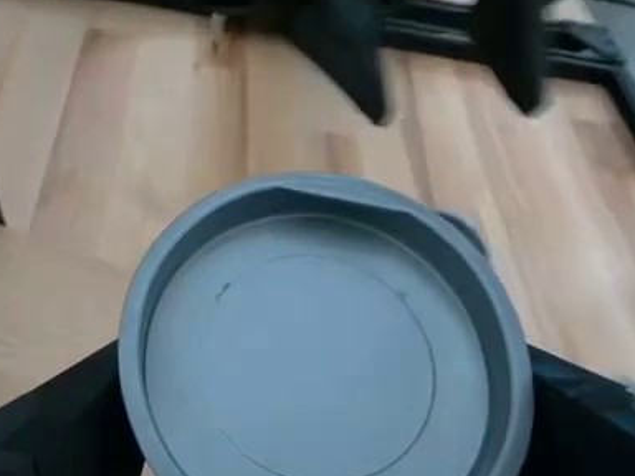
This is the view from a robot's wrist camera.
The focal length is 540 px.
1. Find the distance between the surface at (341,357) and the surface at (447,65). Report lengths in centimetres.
~50.4 centimetres
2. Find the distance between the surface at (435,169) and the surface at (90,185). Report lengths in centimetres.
~27.1 centimetres
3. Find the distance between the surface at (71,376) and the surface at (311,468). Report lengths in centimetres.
~4.1 centimetres
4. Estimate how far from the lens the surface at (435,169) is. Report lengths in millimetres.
The camera is 452 millimetres from the surface at (435,169).
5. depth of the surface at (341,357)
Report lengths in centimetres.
Roughly 9.4 centimetres from the viewpoint.
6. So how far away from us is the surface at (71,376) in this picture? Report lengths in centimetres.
Looks like 7.6 centimetres.
